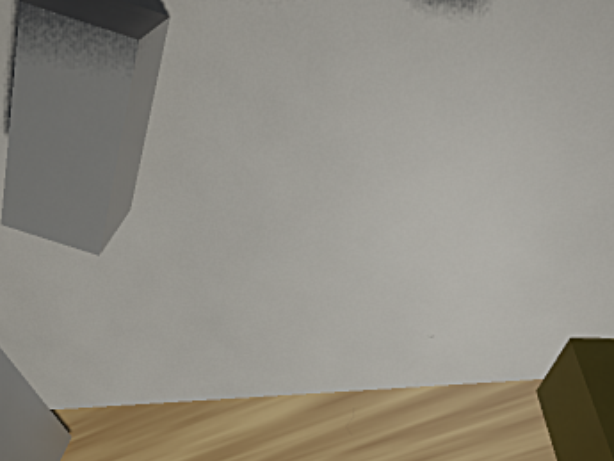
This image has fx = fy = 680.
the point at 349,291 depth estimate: 20.4 cm
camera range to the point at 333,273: 20.2 cm
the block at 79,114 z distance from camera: 15.5 cm
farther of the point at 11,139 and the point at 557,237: the point at 557,237
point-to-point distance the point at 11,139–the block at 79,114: 1.9 cm
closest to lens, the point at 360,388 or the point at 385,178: the point at 385,178
